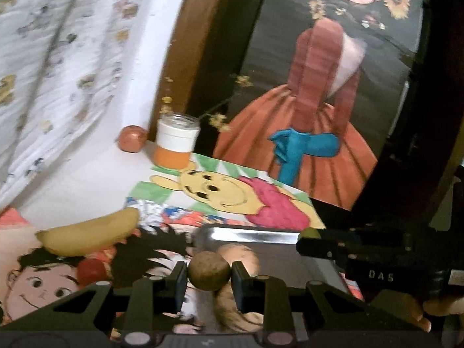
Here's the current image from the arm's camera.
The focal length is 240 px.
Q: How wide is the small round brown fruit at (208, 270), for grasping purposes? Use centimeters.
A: Roughly 2.6 cm
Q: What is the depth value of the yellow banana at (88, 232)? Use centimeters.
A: Roughly 23.8 cm
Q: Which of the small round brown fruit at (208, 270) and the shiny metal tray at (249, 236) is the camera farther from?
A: The shiny metal tray
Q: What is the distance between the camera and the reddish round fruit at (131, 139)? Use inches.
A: Roughly 19.3 in
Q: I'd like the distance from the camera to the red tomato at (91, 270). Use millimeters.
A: Roughly 205 mm
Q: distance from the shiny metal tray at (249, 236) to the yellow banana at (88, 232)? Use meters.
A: Roughly 0.219 m
